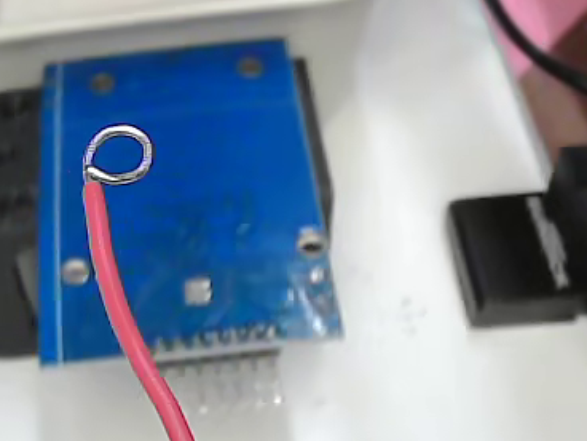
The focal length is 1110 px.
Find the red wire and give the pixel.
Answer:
(131, 329)

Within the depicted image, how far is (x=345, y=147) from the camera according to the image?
1.511ft

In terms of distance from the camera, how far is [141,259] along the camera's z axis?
32.7 cm

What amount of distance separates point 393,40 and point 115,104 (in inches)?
7.03

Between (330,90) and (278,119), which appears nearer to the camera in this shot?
(278,119)

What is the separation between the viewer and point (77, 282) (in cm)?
32.4

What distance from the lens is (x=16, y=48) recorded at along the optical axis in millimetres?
370

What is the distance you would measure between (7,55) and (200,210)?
0.322 feet

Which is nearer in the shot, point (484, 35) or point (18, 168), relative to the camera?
point (18, 168)

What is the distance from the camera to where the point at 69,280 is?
0.324m

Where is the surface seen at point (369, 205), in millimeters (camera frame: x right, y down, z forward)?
(30, -6, 442)

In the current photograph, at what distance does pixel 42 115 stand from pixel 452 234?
0.164 metres

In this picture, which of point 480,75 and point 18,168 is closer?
point 18,168

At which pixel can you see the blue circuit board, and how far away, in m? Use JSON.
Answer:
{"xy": [225, 179], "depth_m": 0.346}

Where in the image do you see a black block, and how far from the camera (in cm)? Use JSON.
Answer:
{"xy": [527, 259], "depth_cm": 41.1}

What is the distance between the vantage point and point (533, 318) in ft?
1.336

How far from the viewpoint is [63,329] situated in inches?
12.30

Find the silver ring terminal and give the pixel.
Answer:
(117, 155)

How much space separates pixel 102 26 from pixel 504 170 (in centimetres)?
18.6

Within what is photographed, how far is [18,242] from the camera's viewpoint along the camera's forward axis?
0.348 metres

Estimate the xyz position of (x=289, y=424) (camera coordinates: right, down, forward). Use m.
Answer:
(-0.001, 0.070, 0.379)

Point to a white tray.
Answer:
(144, 3)
